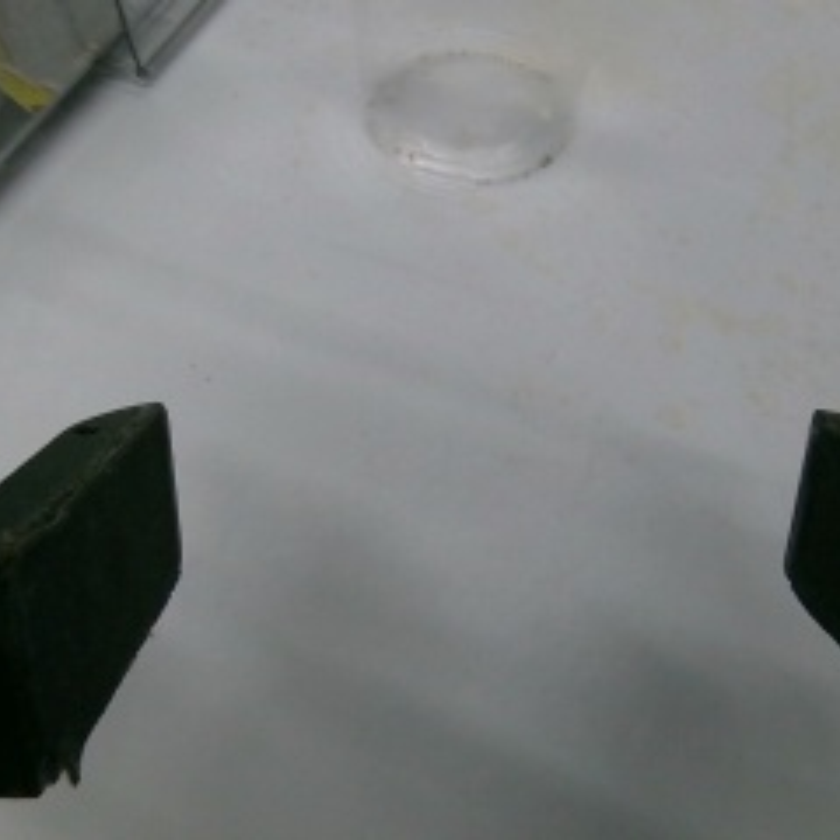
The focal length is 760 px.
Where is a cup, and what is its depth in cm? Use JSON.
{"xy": [467, 61], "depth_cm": 18.6}
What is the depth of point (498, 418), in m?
0.14
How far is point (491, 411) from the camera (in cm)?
14.0
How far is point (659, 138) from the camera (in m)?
0.18
